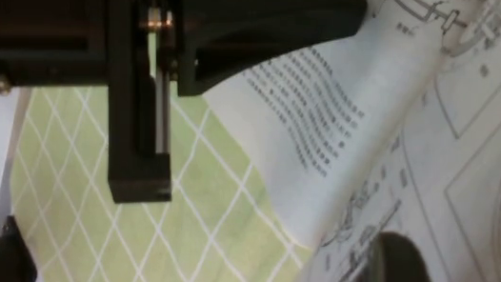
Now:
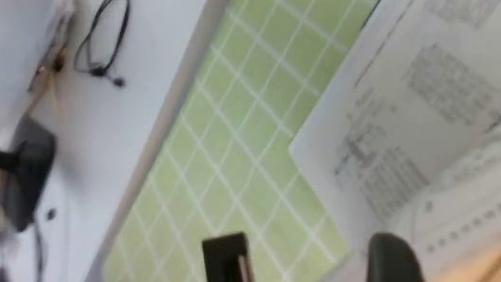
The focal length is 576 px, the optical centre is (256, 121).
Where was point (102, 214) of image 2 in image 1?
[4, 121]
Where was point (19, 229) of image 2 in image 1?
out of view
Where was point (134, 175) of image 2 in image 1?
hidden
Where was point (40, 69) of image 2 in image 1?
out of view
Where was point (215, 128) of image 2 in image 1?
hidden
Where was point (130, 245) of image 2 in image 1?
[30, 153]
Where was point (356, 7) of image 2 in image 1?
out of view
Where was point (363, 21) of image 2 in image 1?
out of view
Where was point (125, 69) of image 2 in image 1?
out of view
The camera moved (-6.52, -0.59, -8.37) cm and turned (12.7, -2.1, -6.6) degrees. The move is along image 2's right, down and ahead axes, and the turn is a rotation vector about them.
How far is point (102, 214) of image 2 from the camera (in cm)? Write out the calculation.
Same point in image 1: (4, 121)
Lens distortion: small
With the camera's turn undone = (4, 121) rotated by (-12.7, 2.1, 6.6) degrees = (19, 221)
Disparity in x = 19 - 102 = -83 px
Pixels from centre = 19 - 256 = -237 px
Depth = (focal length * move right - pixels from centre * move ahead) / disparity = (576 * (-6.52) - (-237) * (-8.37)) / (-83) = (-3755.52 - 1983.69) / (-83) = -5739.21 / (-83) = 69.1 cm
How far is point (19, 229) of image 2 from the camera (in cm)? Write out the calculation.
Same point in image 1: out of view, so can't triangulate
Depth by eye: about 86.8 cm
